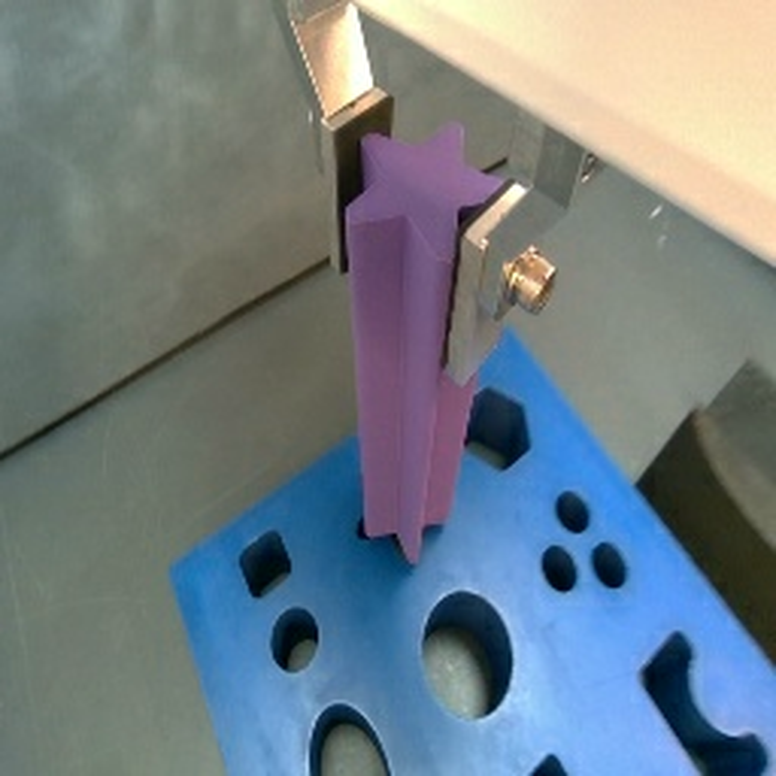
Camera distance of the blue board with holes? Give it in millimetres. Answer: Roughly 226 millimeters.
